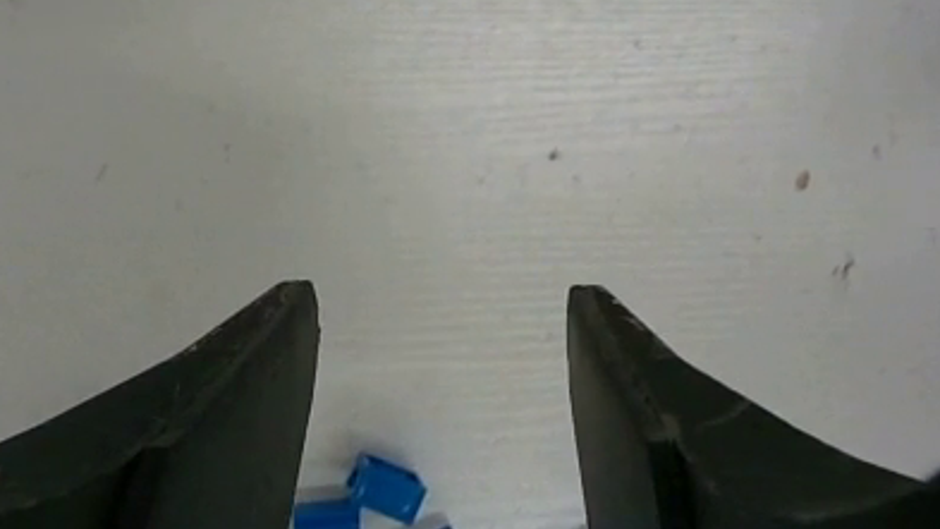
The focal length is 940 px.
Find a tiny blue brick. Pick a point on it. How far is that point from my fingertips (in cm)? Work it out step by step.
Where the fingertips would meet: at (454, 304), depth ~ 14.9 cm
Tiny blue brick: at (381, 487), depth ~ 21.6 cm
Ahead = object depth - fingertip depth = 21.6 - 14.9 = 6.7 cm
Right of the fingertips ~ -1.9 cm
Down from the fingertips ~ 5.0 cm
Distance = sqrt(ahead**2 + right**2 + down**2) = sqrt(6.7**2 + (-1.9)**2 + 5.0**2) = 8.6 cm
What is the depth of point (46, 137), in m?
0.216
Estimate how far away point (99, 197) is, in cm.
21.7
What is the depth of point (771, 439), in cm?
8.5
